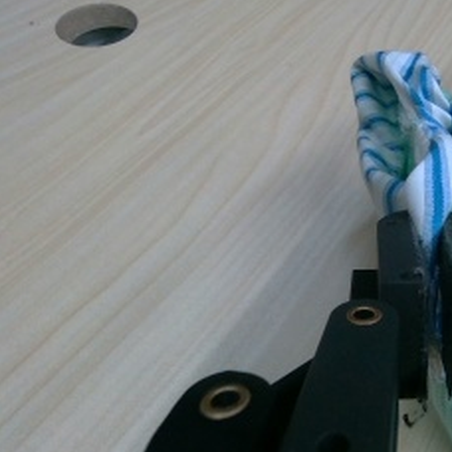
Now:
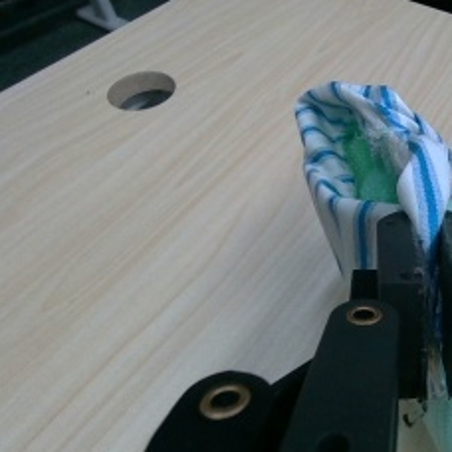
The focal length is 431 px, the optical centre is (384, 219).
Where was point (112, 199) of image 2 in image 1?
[61, 145]
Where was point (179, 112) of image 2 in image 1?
[143, 50]
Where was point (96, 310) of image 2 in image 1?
[40, 272]
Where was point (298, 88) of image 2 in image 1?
[281, 32]
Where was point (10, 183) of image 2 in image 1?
out of view
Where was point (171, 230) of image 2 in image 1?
[132, 183]
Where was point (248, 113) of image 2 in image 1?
[223, 56]
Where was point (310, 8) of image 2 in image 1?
out of view
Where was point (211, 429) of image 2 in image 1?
on the gripper
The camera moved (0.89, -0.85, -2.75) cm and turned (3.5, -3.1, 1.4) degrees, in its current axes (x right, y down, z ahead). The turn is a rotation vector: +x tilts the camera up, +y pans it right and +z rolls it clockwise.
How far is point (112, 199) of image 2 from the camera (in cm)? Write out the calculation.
Match in image 1: (61, 145)
Lens distortion: too large to triangulate
Depth ≈ 26.7 cm
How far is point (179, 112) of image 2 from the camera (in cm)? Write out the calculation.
Match in image 1: (143, 50)
Lens distortion: small
Without the rotation = (143, 50) rotated by (-3.5, 3.1, -1.4) degrees = (174, 89)
Shift in y = 89 − 112 = -23 px
Pixels from centre = 89 − 219 = -130 px
Depth = (focal length × move down − pixels from centre × move ahead) / shift = (431 × (-0.85) − (-130) × (-2.75)) / (-23) = (-366.35 − 357.5) / (-23) = -723.85 / (-23) = 31.5 cm
